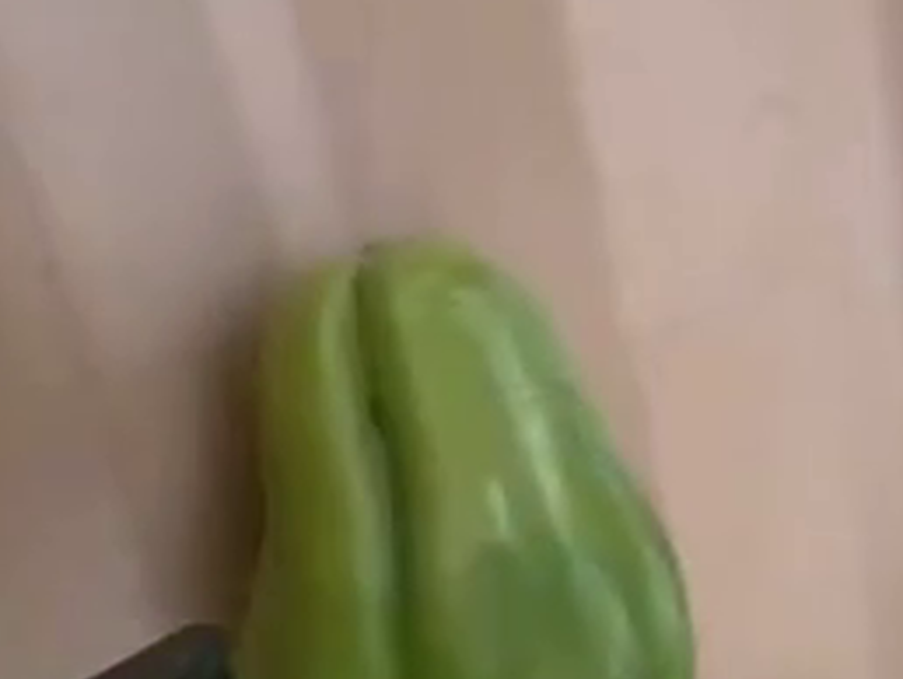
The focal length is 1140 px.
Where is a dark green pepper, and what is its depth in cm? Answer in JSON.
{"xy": [463, 656], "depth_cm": 15.2}
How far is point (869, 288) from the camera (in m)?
0.238
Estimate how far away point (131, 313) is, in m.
0.175
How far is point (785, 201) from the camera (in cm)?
22.4
